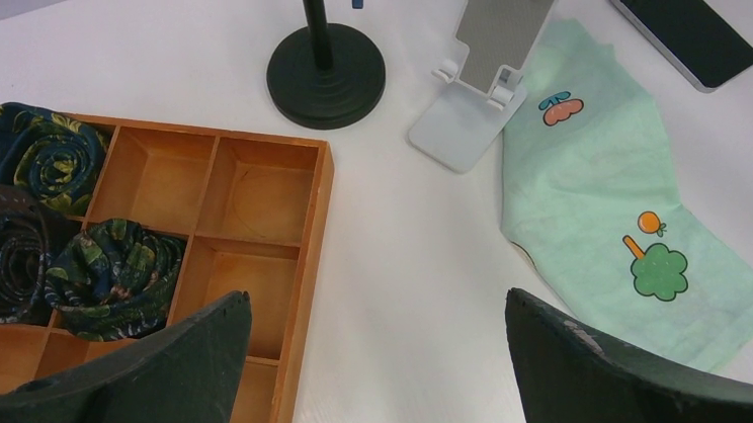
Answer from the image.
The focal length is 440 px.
Input: How far does the TCP still need to travel forward to reach the level of the white folding stand at (454, 132)?
Output: Approx. 9.8 inches.
Input: What's the lateral misalignment of the white folding stand at (454, 132) relative to the jaws?
Output: 2.7 inches to the right.
